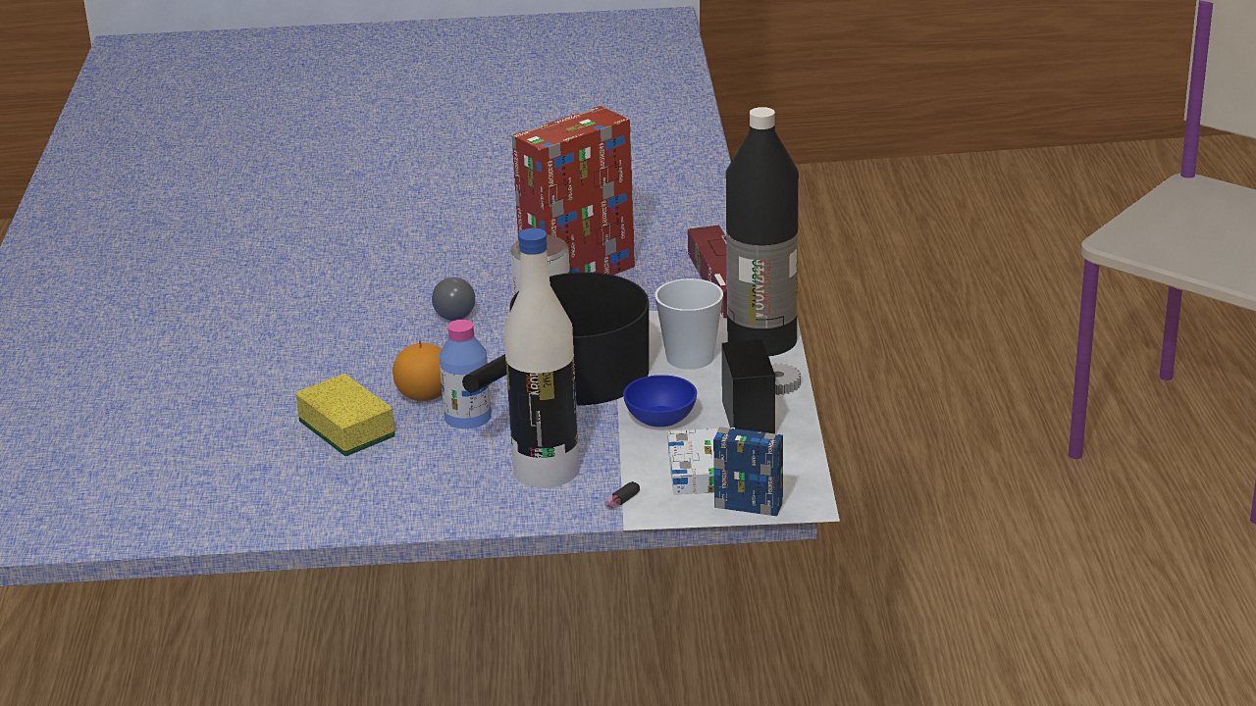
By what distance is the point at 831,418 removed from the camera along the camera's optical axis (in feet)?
14.077

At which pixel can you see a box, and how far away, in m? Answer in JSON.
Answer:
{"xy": [748, 471], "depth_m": 2.309}

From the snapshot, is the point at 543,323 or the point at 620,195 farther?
the point at 620,195

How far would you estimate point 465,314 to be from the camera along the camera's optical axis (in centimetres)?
272.8

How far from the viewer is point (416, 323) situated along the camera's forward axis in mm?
2745

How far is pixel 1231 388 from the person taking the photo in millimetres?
4342

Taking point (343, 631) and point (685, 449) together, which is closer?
point (685, 449)

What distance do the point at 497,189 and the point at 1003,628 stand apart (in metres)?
1.244

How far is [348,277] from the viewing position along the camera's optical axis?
2.865m

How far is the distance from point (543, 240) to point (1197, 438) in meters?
2.281

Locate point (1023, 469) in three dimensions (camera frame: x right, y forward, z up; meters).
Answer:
(0.768, 4.102, -0.226)

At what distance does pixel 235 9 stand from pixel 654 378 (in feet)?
4.931

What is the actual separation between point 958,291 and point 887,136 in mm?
744

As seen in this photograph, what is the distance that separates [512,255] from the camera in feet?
8.763

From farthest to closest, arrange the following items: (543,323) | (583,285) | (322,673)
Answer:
(322,673) → (583,285) → (543,323)

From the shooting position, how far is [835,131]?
534.3cm

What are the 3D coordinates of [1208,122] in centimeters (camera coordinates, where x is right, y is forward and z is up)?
(112.3, 408.9, 44.7)

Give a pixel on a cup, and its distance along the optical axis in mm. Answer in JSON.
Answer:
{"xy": [689, 321], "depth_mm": 2571}

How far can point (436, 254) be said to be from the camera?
2.916 m
